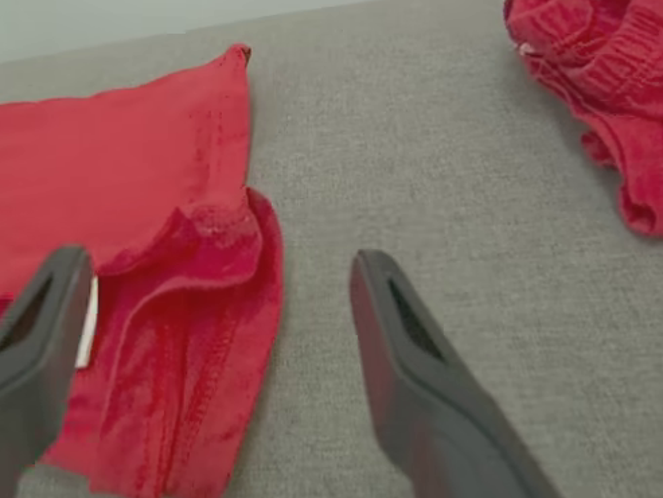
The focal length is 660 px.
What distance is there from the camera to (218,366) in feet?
0.643

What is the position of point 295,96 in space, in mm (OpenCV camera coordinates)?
(-19, -76, 331)

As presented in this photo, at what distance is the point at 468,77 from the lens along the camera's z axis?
1.030 ft

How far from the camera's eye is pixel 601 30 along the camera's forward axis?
0.262 meters

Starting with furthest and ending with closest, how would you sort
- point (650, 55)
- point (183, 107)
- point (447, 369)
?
1. point (183, 107)
2. point (650, 55)
3. point (447, 369)

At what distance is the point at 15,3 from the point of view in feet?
2.146

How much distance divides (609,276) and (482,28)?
0.602ft

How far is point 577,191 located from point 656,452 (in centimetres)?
9.8

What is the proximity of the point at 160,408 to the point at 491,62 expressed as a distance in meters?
0.227

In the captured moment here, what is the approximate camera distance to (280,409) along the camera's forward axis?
19.4 cm

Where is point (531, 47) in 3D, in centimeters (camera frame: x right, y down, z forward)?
(7.7, -8.0, 27.4)

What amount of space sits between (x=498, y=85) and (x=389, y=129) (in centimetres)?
5.5

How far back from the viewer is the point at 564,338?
0.200 meters

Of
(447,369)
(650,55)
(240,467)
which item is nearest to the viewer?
(447,369)

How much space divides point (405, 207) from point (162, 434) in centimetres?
12.1

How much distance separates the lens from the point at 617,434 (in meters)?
0.180

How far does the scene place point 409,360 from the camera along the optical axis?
91 mm

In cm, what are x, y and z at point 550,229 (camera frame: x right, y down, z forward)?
(7.0, -0.7, 23.1)

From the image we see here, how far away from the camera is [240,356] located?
0.652 feet

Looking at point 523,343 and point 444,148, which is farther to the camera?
point 444,148

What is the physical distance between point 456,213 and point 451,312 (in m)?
0.046
